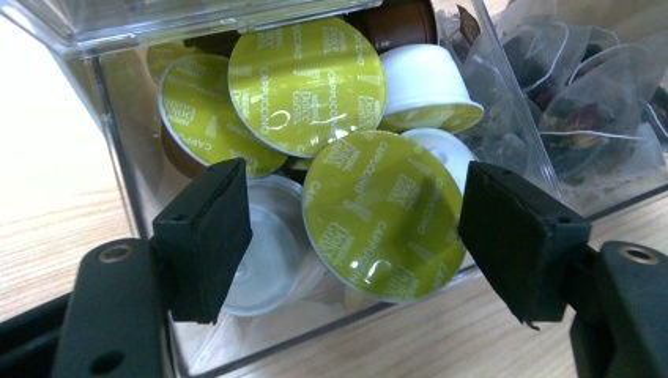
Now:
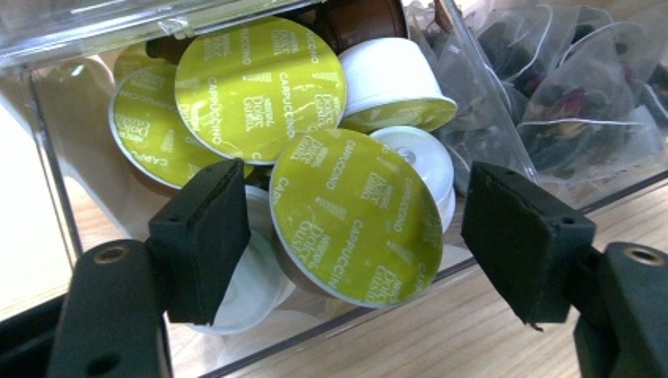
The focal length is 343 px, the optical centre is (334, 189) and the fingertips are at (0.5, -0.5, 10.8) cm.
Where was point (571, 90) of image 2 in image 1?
[584, 104]
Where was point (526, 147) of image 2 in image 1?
[548, 154]
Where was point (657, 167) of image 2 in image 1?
[658, 180]
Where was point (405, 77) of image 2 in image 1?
[438, 82]
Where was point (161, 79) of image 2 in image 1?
[202, 67]
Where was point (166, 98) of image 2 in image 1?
[209, 85]
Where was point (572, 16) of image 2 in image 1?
[584, 35]
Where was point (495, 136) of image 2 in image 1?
[509, 143]
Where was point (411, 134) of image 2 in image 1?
[440, 136]
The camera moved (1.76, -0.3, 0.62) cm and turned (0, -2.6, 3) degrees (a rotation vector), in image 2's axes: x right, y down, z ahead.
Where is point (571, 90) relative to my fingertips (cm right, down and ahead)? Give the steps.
Same point in image 1: (584, 104)
Lens distortion: small
With the camera's turn undone = (584, 104) rotated by (0, 2.6, -3) degrees = (604, 87)
Disparity in x = 604 - 571 = 33 px
Pixels from centre = 604 - 334 = 270 px
Depth = (focal length * move right - pixels from centre * move ahead) / disparity = (343 * 1.76 - 270 * 0.62) / 33 = (603.68 - 167.4) / 33 = 436.28 / 33 = 13.2 cm
Right of the camera = (x - centre x) * depth / focal length = (571 - 334) * 13.2 / 343 = 9.1 cm
Down from the camera = (y - centre y) * depth / focal length = (90 - 189) * 13.2 / 343 = -3.8 cm
From the fingertips = (right, down, depth) - fingertips = (9.1, -3.8, 13.2) - (0.5, -0.5, 10.8) = (8.6, -3.3, 2.4) cm
Between the fingers? no
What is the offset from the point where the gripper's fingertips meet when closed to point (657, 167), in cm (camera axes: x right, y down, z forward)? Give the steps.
Same point in image 1: (658, 180)
Lens distortion: small
With the camera's turn undone = (658, 180) rotated by (0, 2.6, -3) degrees = (688, 161)
Disparity in x = 688 - 657 = 31 px
Pixels from centre = 688 - 334 = 354 px
Depth = (focal length * move right - pixels from centre * move ahead) / disparity = (343 * 1.76 - 354 * 0.62) / 31 = (603.68 - 219.48) / 31 = 384.2 / 31 = 12.4 cm
Right of the camera = (x - centre x) * depth / focal length = (657 - 334) * 12.4 / 343 = 11.7 cm
Down from the camera = (y - centre y) * depth / focal length = (167 - 189) * 12.4 / 343 = -0.8 cm
From the fingertips = (right, down, depth) - fingertips = (11.7, -0.8, 12.4) - (0.5, -0.5, 10.8) = (11.2, -0.3, 1.6) cm
Between the fingers? no
